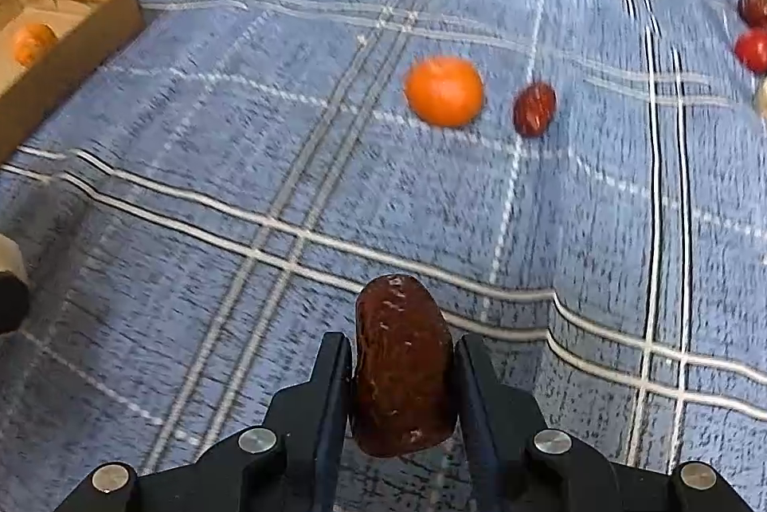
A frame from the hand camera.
[request] Horizontally in the photo, is the path from the wrinkled dark red date seen at x=403, y=365 to the small date seen at x=534, y=108 to the right or to the left?
[reply] right
[request] If someone dragged the wrinkled dark red date seen at x=403, y=365 to the loose orange seen at x=443, y=90, would that drag bring the object closer to the camera or farther from it?
[reply] farther
[request] Along the camera's axes, how far is it from the small date seen at x=534, y=108 to the loose orange seen at x=443, y=90 in each of left/right, up/down and forward/back?
[reply] left 1.6 inches / up 0.2 inches / back 0.2 inches
[request] To bring the small date seen at x=534, y=108 over to the wrinkled dark red date seen at x=403, y=365, does the robot need to move it down or up in the image?
[reply] down
[request] Is the loose orange seen at x=443, y=90 narrow enough for gripper fingers that max out at 3 inches? Write 1 for yes and 0 for no.
[reply] 1
